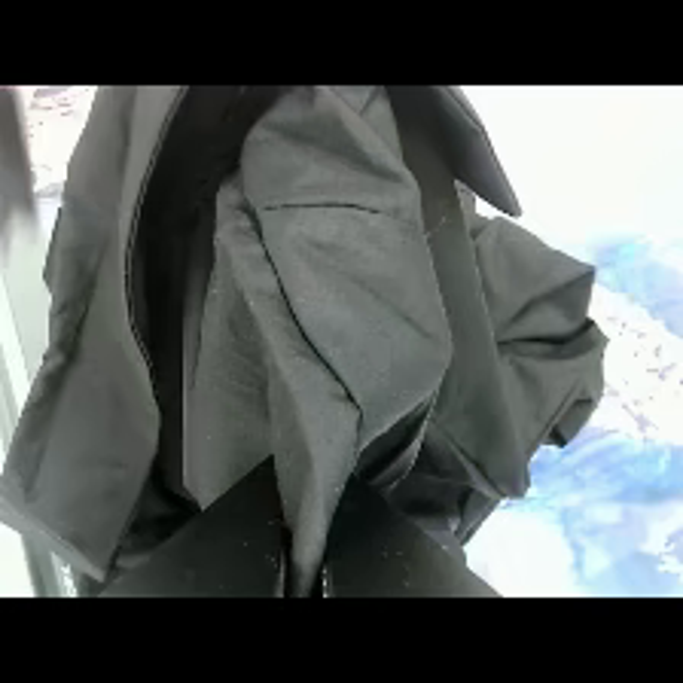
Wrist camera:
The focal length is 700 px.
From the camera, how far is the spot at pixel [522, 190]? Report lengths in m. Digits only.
0.514
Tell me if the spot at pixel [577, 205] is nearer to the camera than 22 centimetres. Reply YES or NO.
NO
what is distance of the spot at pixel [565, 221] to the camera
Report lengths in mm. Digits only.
493
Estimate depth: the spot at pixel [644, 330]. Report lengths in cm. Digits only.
43.4
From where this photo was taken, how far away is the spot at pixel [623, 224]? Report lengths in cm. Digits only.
48.3
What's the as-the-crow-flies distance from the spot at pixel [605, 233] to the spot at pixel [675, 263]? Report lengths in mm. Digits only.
49
